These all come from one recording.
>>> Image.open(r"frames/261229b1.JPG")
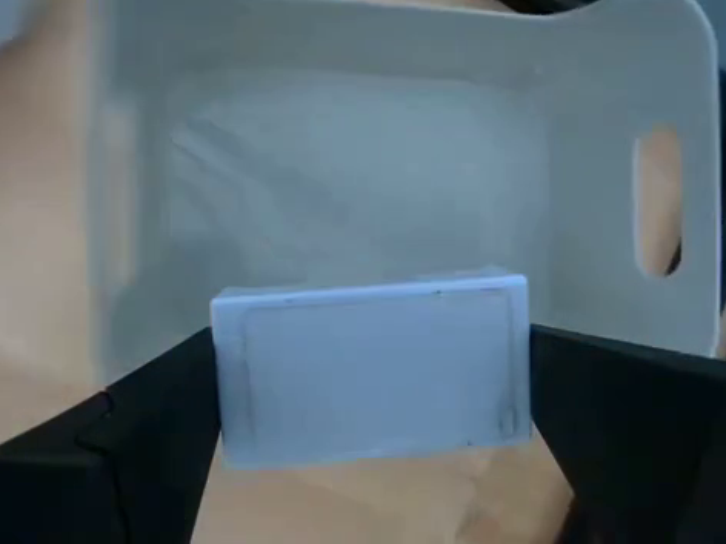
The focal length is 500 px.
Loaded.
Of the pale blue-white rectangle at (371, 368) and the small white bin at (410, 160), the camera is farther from the small white bin.
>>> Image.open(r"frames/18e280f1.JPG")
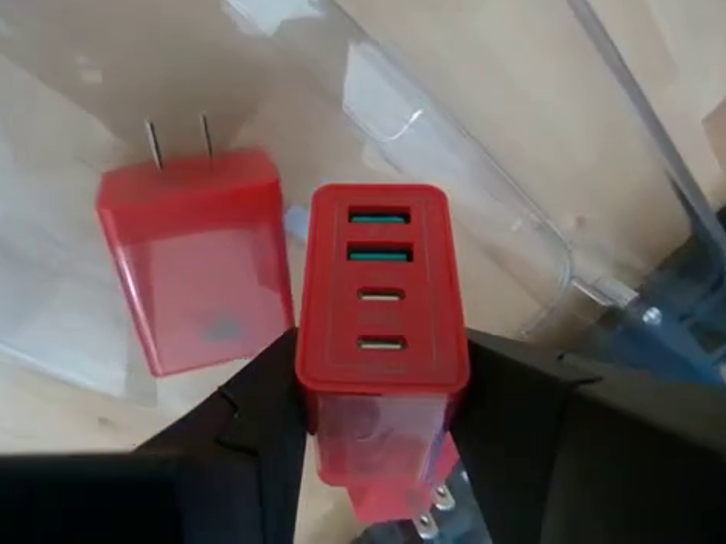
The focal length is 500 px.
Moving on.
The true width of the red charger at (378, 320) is 1.1 inches.
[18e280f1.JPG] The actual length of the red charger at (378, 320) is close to 2.5 inches.
